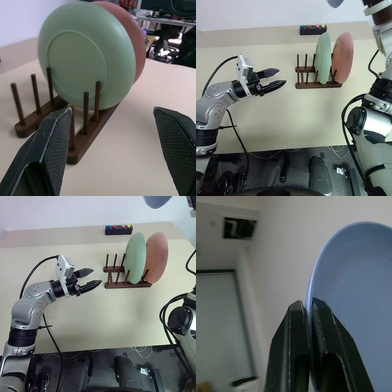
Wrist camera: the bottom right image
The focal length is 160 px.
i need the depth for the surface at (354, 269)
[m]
Roughly 0.139 meters.
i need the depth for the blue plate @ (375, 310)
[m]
Roughly 0.136 meters.
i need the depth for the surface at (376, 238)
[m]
Roughly 0.149 meters.
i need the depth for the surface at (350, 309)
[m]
Roughly 0.128 meters.
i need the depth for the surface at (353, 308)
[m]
Roughly 0.129 meters.
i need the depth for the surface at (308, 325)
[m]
Roughly 0.079 meters.
